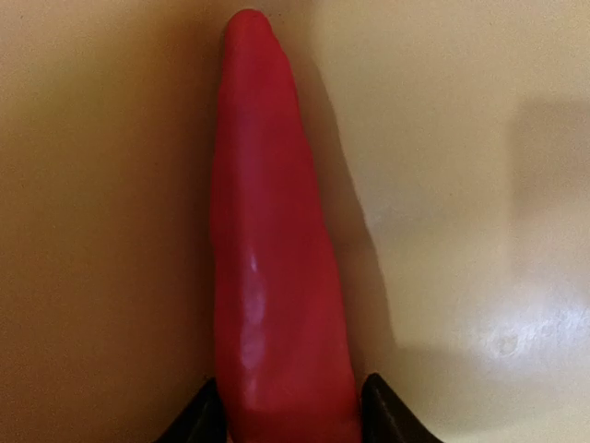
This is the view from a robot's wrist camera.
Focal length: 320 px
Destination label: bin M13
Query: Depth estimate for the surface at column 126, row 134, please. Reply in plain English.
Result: Close to 76mm.
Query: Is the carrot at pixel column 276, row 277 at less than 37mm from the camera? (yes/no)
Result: no
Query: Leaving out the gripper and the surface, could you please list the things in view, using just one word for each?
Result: Vegetable
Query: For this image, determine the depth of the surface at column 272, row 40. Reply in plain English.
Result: 80mm from the camera.
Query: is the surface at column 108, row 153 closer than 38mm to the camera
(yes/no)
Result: no
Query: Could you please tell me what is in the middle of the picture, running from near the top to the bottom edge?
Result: A red, tapered vegetable-like object
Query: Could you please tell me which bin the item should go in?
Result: The item should go in bin M13.
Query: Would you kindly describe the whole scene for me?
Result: A smooth, shiny red object shaped like a carrot or pepper lies on a plain yellowish-tan surface. Two dark gripper tips are visible at the bottom, one on either side of it. Soft shadows fall across the surface, and there is a bright reflection at the lower right.
